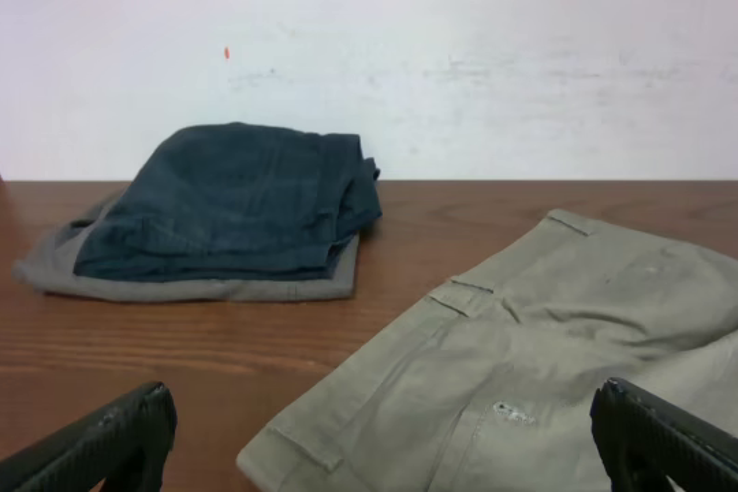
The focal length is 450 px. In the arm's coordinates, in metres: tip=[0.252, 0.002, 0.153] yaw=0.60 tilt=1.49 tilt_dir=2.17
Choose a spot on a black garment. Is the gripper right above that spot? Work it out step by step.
Black garment: pixel (248, 202)
Where the gripper would land: below the picture
Error right in the picture: about -0.137 m
Error up in the picture: about 0.347 m
Picture right, in the arm's axes = (cos(yaw), sin(yaw)) = (cos(0.60), sin(0.60)) = (0.825, 0.565)
Picture up, in the arm's axes = (-sin(yaw), cos(yaw)) = (-0.565, 0.825)
Move = error right * picture right + error up * picture up = -0.137 * (0.825, 0.565) + 0.347 * (-0.565, 0.825) = (-0.309, 0.209) m
Goal = tip + move = (0.252, 0.002) + (-0.309, 0.209) = (-0.057, 0.211) m
Distance to move = sqrt((-0.309)^2 + 0.209^2) = 0.373 m
Lined up (within 0.02 m)? 0.373 >= 0.02, so no
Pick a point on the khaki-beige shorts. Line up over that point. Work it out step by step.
Khaki-beige shorts: pixel (451, 410)
Where the gripper would land: below the picture
Error right in the picture: about 0.043 m
Error up in the picture: about 0.111 m
Picture right, in the arm's axes = (cos(yaw), sin(yaw)) = (cos(0.60), sin(0.60)) = (0.825, 0.565)
Picture up, in the arm's axes = (-sin(yaw), cos(yaw)) = (-0.565, 0.825)
Move = error right * picture right + error up * picture up = 0.043 * (0.825, 0.565) + 0.111 * (-0.565, 0.825) = (-0.027, 0.116) m
Goal = tip + move = (0.252, 0.002) + (-0.027, 0.116) = (0.225, 0.118) m
Distance to move = sqrt((-0.027)^2 + 0.116^2) = 0.119 m
Already lined up (within 0.02 m)? 0.119 >= 0.02, so no
